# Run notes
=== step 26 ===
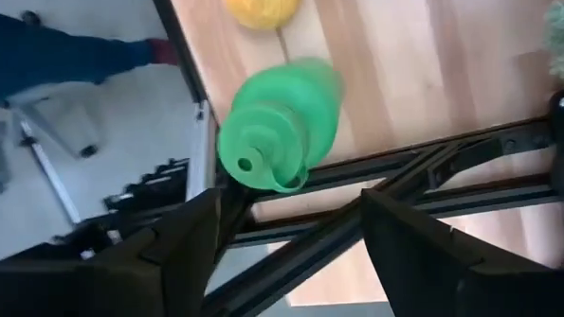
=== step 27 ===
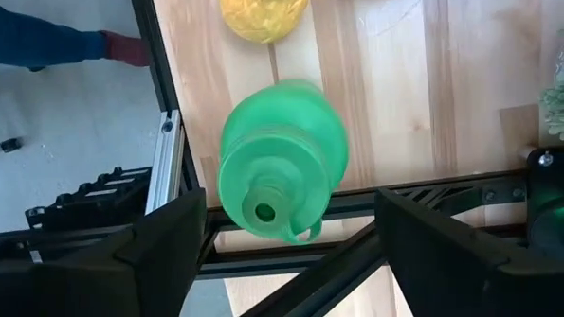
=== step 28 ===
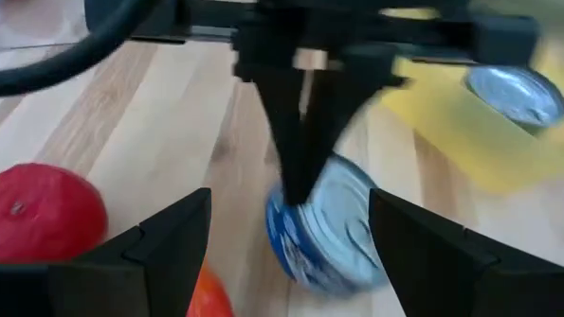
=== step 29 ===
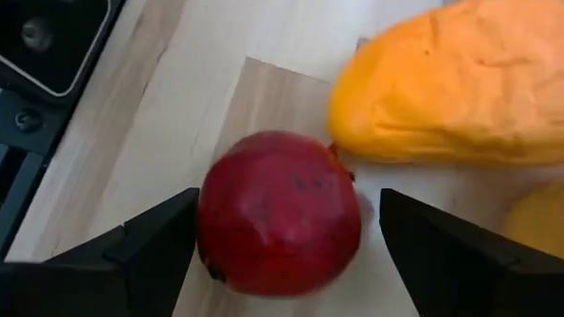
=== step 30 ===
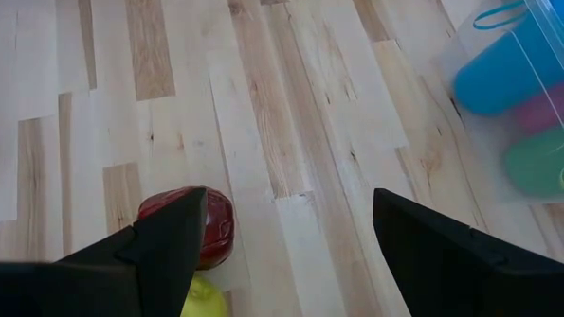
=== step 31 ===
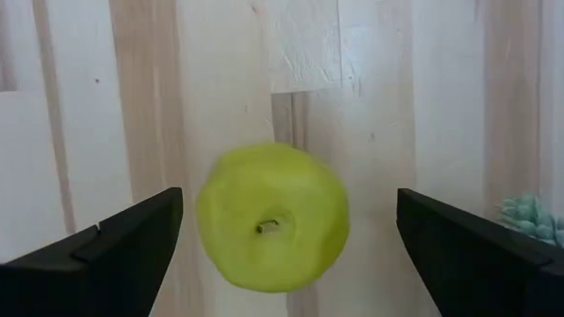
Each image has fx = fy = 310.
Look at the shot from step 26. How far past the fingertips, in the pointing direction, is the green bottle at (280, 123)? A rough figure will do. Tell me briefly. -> Approximately 52 mm.
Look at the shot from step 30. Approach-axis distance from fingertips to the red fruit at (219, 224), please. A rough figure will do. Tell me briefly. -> The red fruit at (219, 224): 127 mm.
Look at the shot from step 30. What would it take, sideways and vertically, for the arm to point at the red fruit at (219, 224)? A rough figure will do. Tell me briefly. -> I'd say 47 mm left and 98 mm down.
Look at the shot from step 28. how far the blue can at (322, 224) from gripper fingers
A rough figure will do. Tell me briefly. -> About 70 mm from the blue can at (322, 224).
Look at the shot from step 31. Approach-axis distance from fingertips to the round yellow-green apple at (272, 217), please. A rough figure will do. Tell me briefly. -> 12 mm in the pointing direction.
